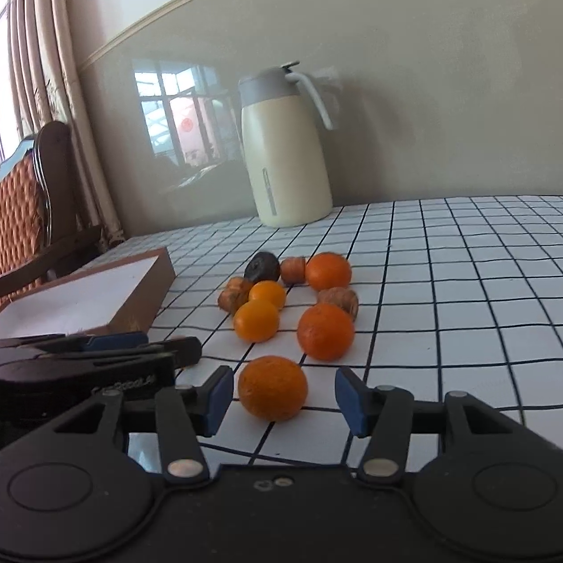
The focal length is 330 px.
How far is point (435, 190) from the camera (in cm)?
55.5
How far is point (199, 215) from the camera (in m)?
0.758
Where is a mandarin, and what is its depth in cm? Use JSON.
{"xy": [325, 329], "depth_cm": 21.6}
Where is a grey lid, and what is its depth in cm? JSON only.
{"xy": [271, 84], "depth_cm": 44.9}
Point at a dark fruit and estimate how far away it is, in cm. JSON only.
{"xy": [263, 267], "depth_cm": 33.5}
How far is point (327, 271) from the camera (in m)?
0.300
